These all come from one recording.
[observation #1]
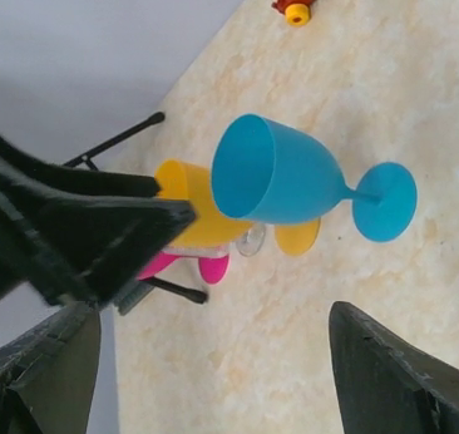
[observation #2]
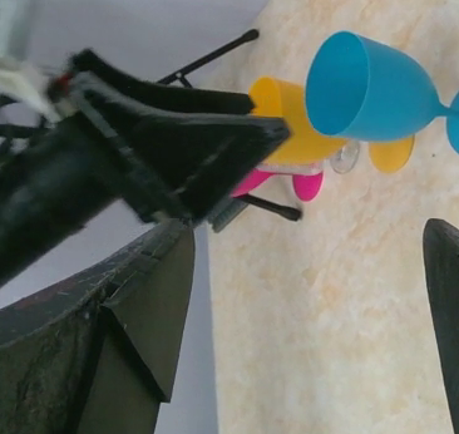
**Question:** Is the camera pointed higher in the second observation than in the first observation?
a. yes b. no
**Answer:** b.

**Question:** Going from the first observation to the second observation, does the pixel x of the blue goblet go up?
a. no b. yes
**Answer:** b.

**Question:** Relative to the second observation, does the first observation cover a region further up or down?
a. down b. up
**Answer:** b.

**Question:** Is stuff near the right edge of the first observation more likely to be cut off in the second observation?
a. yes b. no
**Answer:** a.

